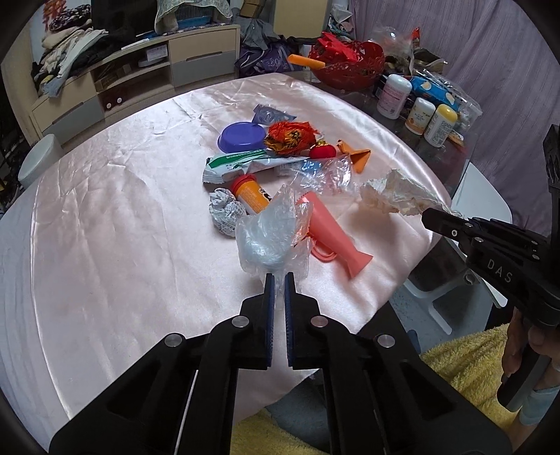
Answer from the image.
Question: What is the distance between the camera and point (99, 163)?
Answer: About 10.0 inches

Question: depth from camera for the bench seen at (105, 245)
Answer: About 7.4 inches

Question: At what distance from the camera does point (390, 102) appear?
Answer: About 15.1 inches

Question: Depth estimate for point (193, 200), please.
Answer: About 9.1 inches

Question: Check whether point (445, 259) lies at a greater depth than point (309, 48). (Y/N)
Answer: N

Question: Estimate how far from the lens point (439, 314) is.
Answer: About 21.6 inches

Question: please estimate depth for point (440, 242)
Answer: About 24.0 inches

